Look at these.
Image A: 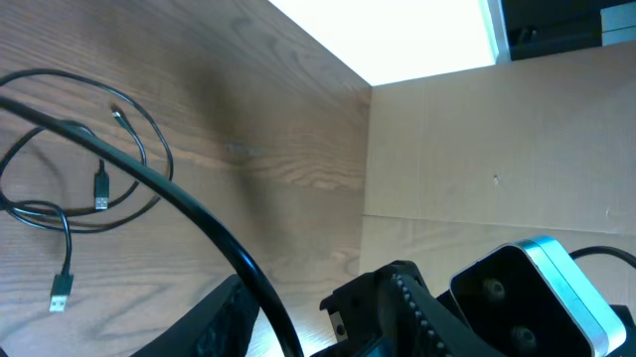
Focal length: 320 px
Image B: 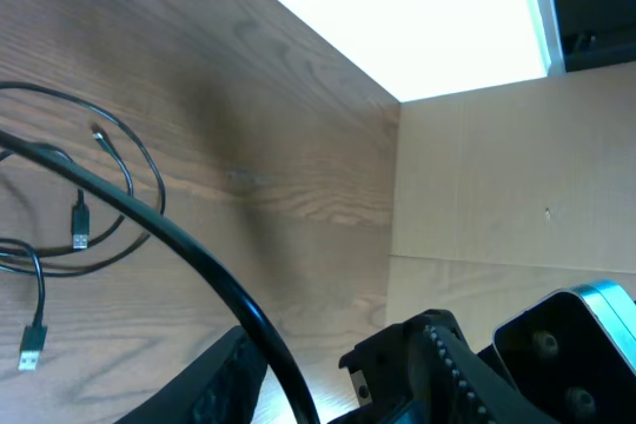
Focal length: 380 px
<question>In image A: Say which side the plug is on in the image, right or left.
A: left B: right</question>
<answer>A</answer>
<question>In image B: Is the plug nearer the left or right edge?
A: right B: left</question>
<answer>B</answer>
